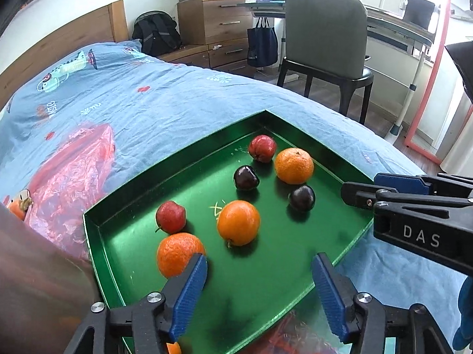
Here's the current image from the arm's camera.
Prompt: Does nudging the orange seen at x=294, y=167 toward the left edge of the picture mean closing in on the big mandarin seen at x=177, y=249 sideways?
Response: yes

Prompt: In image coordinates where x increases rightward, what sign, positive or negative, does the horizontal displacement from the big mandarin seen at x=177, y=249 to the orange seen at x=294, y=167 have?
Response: positive

